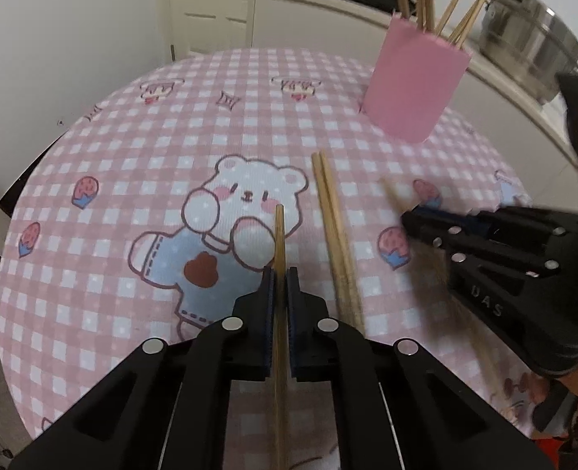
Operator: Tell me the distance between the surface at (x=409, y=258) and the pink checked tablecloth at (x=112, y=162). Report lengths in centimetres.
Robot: Around 23.4 cm.
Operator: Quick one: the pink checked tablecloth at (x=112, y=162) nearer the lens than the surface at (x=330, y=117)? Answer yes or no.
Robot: Yes.
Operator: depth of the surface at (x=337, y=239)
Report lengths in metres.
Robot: Depth: 0.158 m.
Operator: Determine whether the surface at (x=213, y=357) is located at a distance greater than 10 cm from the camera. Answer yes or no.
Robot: No.
